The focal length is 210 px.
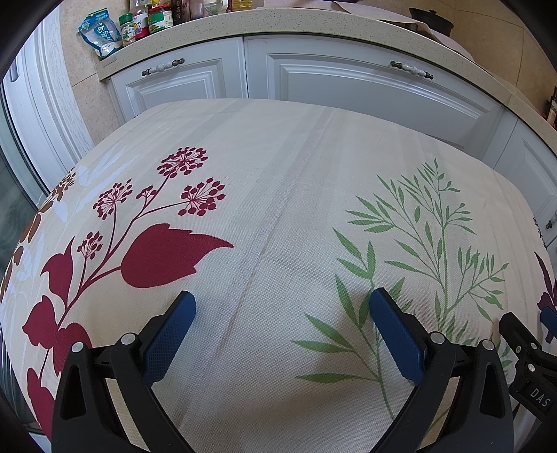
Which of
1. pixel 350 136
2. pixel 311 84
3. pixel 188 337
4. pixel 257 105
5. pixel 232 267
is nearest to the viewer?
pixel 188 337

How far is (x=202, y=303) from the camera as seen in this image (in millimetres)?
108

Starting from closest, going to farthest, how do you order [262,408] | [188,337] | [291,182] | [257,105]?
[262,408] → [188,337] → [291,182] → [257,105]

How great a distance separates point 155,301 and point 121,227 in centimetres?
8.2

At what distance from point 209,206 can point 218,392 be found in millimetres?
124

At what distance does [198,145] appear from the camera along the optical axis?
0.685 ft

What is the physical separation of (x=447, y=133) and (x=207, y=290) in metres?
0.707

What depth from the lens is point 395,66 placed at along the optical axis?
0.312 meters

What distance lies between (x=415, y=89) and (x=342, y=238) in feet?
1.705

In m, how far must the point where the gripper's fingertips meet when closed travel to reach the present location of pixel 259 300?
0.024

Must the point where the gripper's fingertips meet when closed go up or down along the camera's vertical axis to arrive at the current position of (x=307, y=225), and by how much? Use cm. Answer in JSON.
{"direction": "up", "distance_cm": 4.0}

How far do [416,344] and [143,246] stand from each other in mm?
168

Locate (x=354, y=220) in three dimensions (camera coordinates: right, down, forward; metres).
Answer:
(0.050, -0.009, 0.141)

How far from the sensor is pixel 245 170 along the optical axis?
17.6cm

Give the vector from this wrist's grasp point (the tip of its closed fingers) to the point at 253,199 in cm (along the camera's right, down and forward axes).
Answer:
(-2.0, -5.9, 2.3)

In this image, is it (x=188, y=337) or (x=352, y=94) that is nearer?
(x=188, y=337)

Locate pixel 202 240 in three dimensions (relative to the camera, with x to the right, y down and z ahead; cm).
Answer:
(-5.2, 0.5, 13.3)

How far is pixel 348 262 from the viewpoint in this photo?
0.122 meters

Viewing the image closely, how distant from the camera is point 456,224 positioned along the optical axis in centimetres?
13.9

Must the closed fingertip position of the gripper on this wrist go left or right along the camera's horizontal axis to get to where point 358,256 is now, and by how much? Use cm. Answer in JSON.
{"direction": "right", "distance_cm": 4.7}

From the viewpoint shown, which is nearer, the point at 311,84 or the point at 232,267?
the point at 232,267

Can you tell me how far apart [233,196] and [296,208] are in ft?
0.160

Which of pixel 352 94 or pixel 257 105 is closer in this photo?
pixel 257 105

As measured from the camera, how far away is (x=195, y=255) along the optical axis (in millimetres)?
126

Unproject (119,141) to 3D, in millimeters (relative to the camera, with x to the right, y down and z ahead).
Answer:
(-259, -147, 245)

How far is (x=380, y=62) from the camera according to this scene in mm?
327

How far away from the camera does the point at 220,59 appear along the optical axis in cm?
34.2
